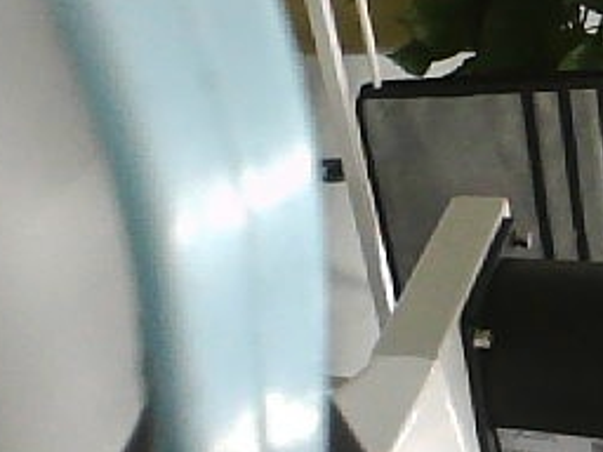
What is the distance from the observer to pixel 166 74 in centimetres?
6.9

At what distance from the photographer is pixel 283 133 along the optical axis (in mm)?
73

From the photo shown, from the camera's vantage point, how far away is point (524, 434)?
0.423 metres

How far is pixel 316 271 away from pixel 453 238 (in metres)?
0.376

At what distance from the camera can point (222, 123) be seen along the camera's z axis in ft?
0.231

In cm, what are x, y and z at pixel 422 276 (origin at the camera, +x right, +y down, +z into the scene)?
(4.4, 1.8, 43.0)

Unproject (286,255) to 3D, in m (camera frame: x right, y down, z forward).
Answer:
(-0.001, 0.002, 0.075)

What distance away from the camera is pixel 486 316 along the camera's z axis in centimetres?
42.2

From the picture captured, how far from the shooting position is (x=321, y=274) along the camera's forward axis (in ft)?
0.257

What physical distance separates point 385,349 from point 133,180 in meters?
0.336

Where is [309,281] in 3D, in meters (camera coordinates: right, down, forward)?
(0.001, 0.004, 0.077)

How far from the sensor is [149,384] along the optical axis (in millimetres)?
73

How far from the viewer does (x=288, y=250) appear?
0.245 feet

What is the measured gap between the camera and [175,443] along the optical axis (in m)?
0.075
